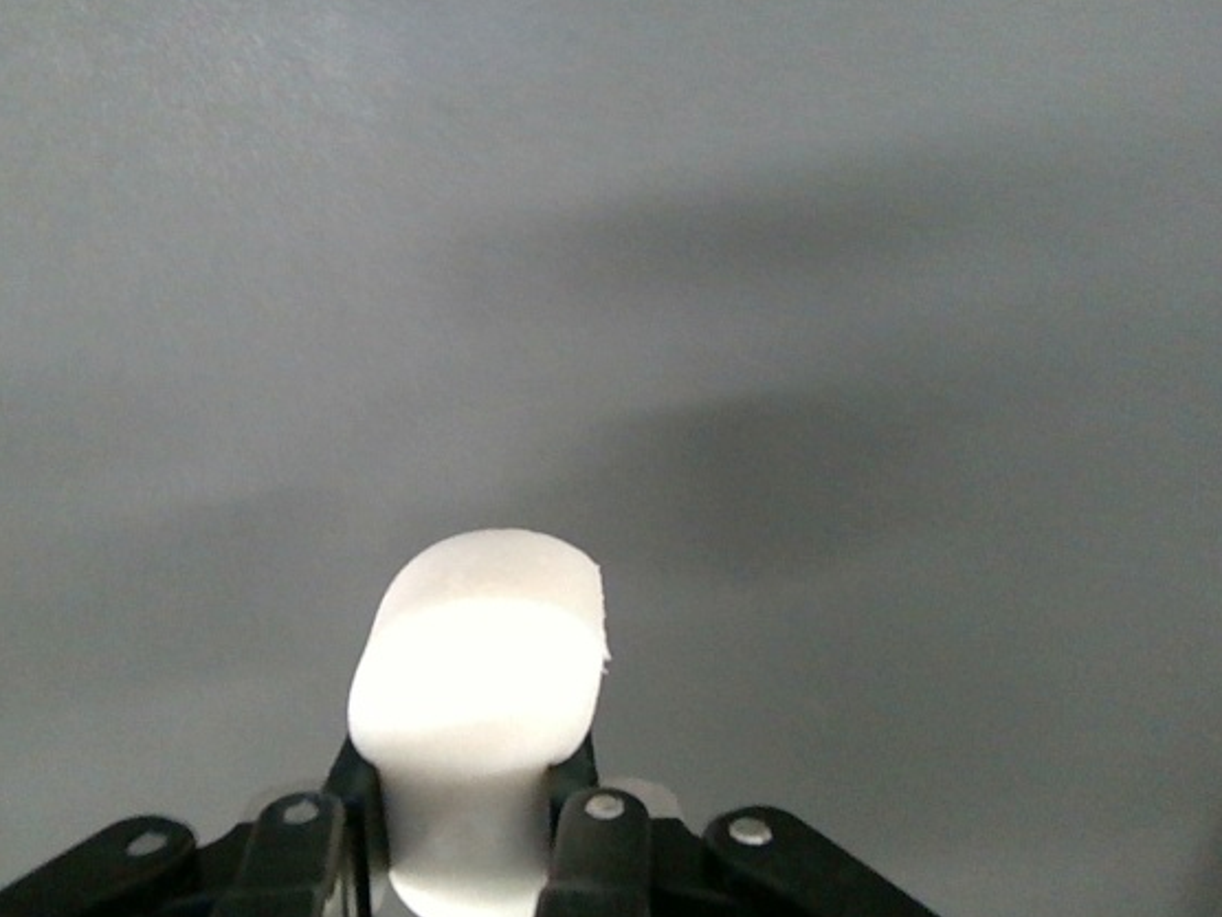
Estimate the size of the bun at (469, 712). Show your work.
Real size ≈ 6.7 cm
Opposite edges: (409, 910), (524, 531)
Size in the image = √((524 − 409)² + (910 − 531)²) = 396 px
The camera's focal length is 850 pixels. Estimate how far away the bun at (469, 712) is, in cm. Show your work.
Distance = focal length × real size ÷ size in the image = 850 × 6.7 ÷ 396 = 14.4 cm
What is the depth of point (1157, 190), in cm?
24.9
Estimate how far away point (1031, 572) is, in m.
0.298
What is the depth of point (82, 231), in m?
0.254
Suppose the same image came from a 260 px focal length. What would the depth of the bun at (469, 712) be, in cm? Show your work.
Distance = focal length × real size ÷ size in the image = 260 × 6.7 ÷ 396 = 4.4 cm
